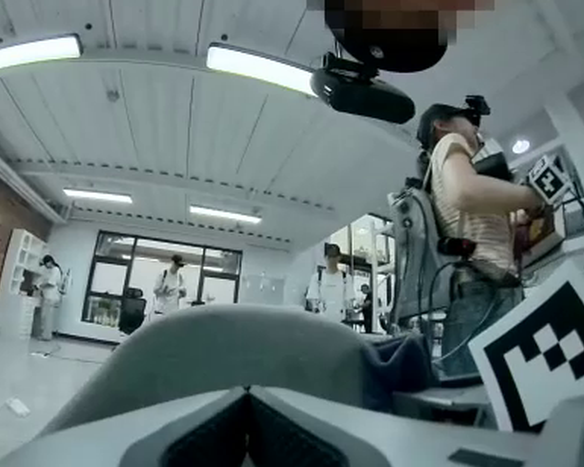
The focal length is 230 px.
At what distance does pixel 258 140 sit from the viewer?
9.025 ft

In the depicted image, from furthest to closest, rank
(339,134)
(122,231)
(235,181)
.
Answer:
(122,231) → (235,181) → (339,134)

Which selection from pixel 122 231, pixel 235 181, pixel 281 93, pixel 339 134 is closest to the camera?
pixel 281 93

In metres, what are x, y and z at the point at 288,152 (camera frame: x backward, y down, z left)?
(-2.961, -1.044, 0.019)

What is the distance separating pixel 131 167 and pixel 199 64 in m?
2.182

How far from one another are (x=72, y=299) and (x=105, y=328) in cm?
95.7

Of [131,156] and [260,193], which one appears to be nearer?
[131,156]

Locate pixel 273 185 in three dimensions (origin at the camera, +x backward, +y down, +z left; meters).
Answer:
(-3.665, -0.762, 0.274)

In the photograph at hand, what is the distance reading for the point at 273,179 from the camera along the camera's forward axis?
351.5 centimetres

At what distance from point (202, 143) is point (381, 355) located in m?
3.065

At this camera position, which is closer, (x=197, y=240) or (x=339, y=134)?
(x=339, y=134)

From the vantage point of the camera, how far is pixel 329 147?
9.474 feet

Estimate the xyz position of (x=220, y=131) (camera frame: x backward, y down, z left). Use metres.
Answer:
(-2.573, -1.236, 0.794)

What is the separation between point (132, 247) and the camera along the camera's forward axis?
408.7 centimetres

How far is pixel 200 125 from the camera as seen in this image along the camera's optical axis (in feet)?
8.033

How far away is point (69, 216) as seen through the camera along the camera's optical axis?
354.2 centimetres

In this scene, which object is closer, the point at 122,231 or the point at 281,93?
the point at 281,93

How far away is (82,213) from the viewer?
3735mm

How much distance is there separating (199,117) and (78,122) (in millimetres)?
1571

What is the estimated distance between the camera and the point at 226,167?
3203 mm

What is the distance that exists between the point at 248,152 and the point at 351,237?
4893mm

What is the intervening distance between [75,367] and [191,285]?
9.400ft

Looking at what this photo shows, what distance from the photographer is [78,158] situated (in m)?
2.541
